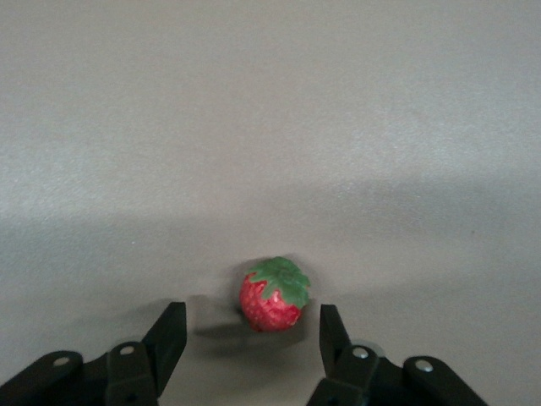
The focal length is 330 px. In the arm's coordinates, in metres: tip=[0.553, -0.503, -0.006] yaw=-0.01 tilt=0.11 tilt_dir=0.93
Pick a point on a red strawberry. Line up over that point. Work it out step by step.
Red strawberry: pixel (273, 296)
Going straight down, the gripper lands at: (252, 330)
Error right in the image ≈ 0.010 m
Error up in the image ≈ 0.023 m
Image right, in the arm's axes = (cos(yaw), sin(yaw)) = (cos(-0.01), sin(-0.01)) = (1.000, -0.010)
Image up, in the arm's axes = (-sin(yaw), cos(yaw)) = (0.010, 1.000)
Move = error right × image right + error up × image up = 0.010 × (1.000, -0.010) + 0.023 × (0.010, 1.000) = (0.010, 0.023) m
Target = tip + move = (0.553, -0.503) + (0.010, 0.023) = (0.563, -0.480) m
Distance to move = √(0.010² + 0.023²) = 0.025 m
Lined up already (within 0.02 m)? 0.025 ≥ 0.02, so no
